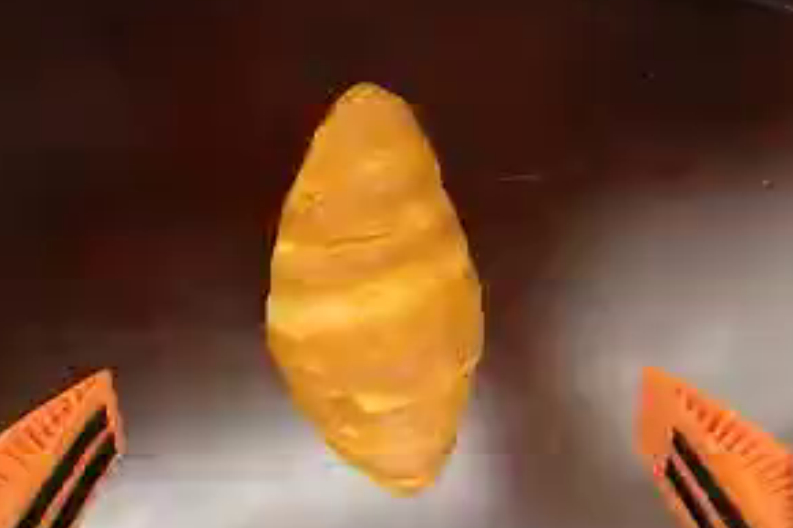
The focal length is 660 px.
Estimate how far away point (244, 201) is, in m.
0.21
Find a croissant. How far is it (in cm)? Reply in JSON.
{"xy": [375, 288], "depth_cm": 18.7}
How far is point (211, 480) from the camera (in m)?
0.24
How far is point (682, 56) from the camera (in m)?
0.23
